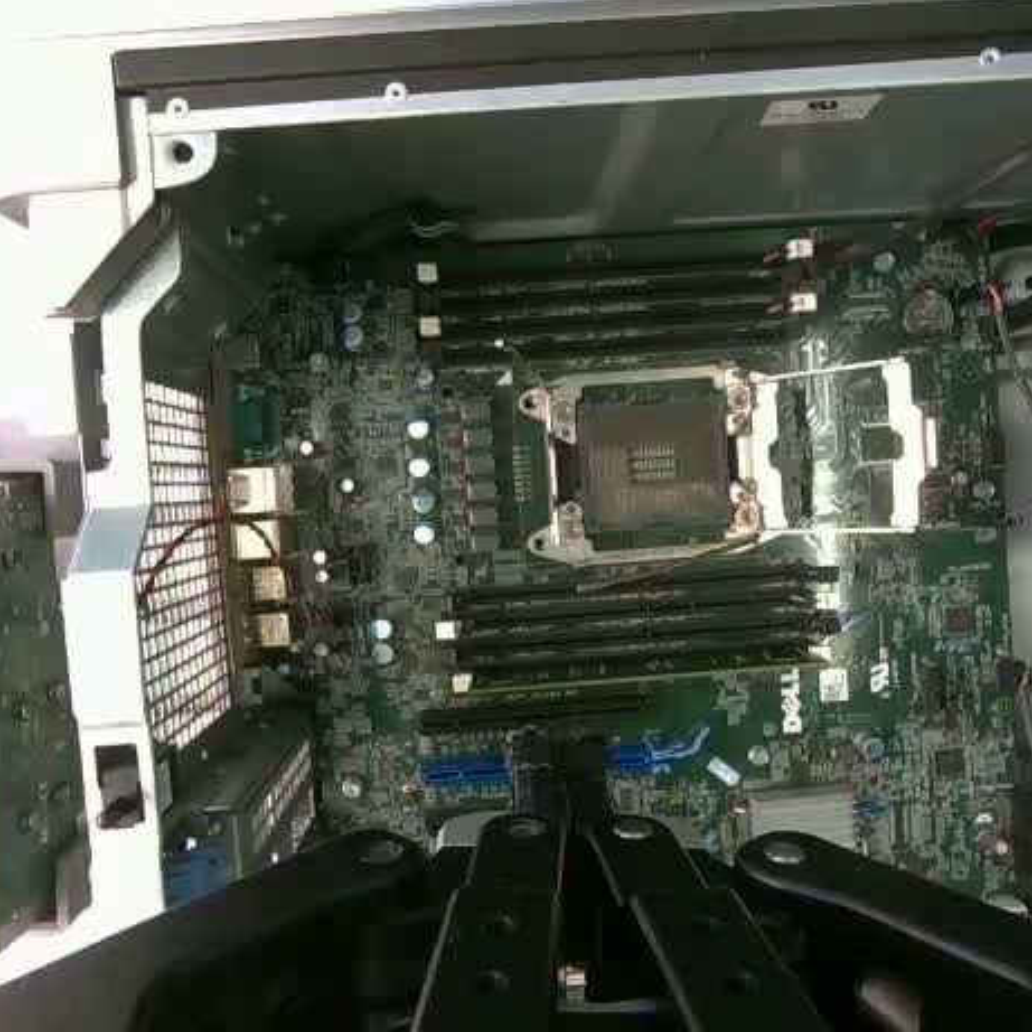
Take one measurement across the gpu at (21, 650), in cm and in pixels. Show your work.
Real size ≈ 16.1 cm
Edges: (21, 480), (21, 932)
Size in the image = 932 - 480 = 452 px
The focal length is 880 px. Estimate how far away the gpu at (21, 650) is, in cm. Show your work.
Distance from the camera = focal length * real size / size in the image = 880 * 16.1 / 452 = 31.3 cm
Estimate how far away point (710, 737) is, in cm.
35.5
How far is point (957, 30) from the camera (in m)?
0.210
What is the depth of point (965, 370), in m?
0.351
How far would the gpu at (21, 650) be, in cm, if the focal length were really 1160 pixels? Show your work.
Distance from the camera = focal length * real size / size in the image = 1160 * 16.1 / 452 = 41.3 cm
